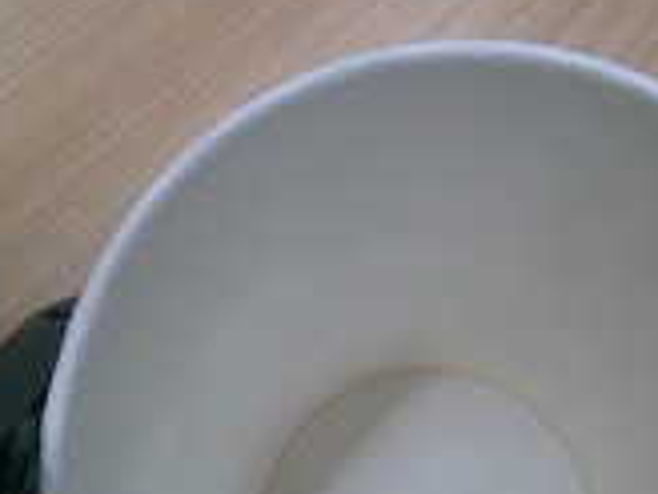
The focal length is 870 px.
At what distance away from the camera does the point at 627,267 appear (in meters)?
0.09

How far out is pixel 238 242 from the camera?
89 mm

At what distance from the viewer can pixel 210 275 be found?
88 mm

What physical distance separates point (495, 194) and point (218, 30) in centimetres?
10.4

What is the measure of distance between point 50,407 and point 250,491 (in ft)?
0.18

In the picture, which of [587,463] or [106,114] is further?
[106,114]

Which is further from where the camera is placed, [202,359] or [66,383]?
[202,359]

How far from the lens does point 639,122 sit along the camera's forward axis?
0.08 metres

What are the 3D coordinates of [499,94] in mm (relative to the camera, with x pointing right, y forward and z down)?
(16, 83, -14)

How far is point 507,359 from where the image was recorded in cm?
12.6

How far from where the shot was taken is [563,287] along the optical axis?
0.328 ft

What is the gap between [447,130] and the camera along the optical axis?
8.7 cm

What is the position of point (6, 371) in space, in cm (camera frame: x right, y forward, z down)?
(-3.0, 8.1, 1.2)

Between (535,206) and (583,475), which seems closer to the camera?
(535,206)

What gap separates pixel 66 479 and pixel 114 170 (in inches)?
4.00

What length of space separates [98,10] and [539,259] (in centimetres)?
11.9

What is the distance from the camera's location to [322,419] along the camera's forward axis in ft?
0.45

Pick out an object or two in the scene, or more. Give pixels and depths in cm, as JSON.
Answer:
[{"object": "white paper cup", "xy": [495, 451], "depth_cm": 13.2}]
